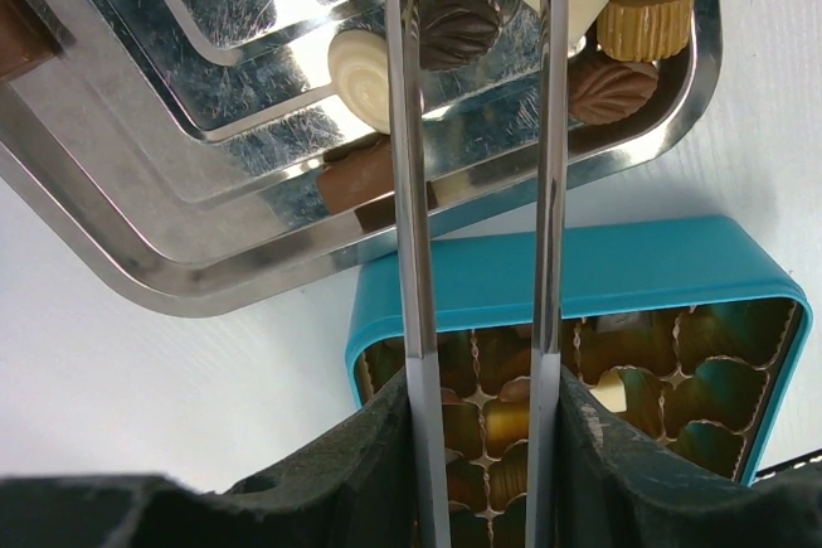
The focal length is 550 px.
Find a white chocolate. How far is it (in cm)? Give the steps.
Location: (355, 52)
Opposite edges: (355, 30), (361, 120)
Apparent span = √((361 − 355)² + (120 − 30)²) = 90 px
Real span ≈ 2.9 cm
Distance = focal length × real span ÷ apparent span = 550 × 2.9 ÷ 90 = 17.7 cm
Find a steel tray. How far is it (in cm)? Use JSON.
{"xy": [159, 137], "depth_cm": 20.2}
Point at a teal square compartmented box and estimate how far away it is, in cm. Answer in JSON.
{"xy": [637, 300], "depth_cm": 19.9}
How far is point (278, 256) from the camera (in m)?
0.231
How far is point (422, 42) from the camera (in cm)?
17.9
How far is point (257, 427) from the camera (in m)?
0.298
